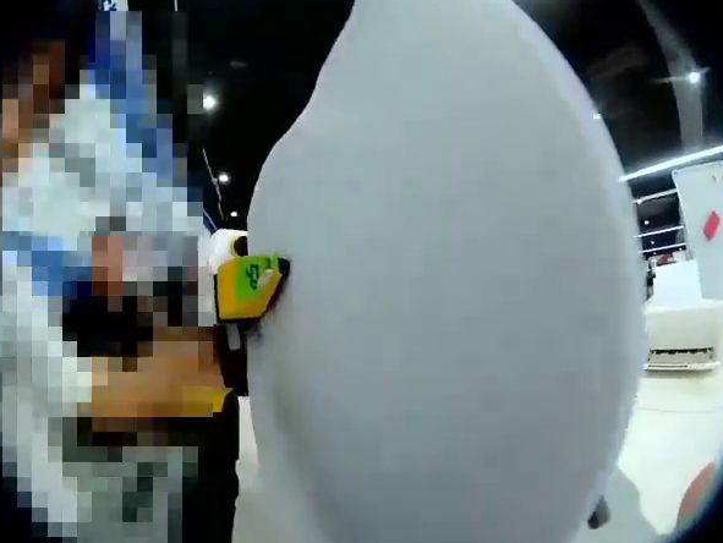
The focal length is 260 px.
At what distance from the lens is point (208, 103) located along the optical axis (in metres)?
1.939

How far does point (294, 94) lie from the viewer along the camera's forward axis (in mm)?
2082

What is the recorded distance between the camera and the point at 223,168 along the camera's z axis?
3109mm

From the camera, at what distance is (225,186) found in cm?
355.5

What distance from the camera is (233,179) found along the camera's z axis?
341.9cm

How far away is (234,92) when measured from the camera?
190.4cm
